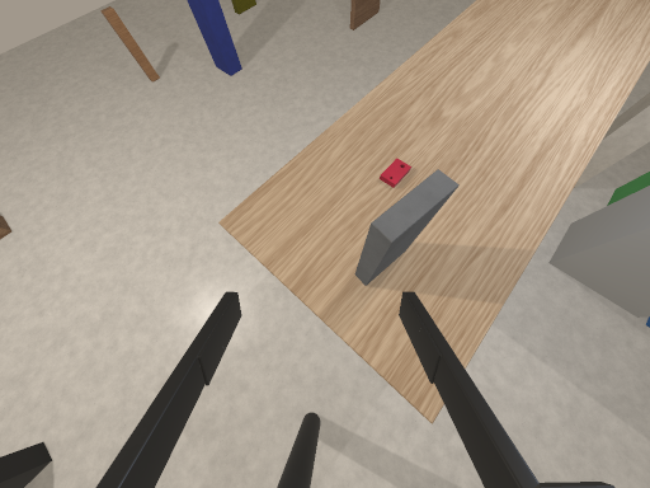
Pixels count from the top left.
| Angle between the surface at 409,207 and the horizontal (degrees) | 0 |
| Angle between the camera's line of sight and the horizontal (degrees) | 68 |
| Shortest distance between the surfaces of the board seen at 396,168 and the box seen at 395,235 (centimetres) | 13.2 |
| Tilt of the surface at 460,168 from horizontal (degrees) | 0 |
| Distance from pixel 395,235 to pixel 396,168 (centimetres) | 34.3 |
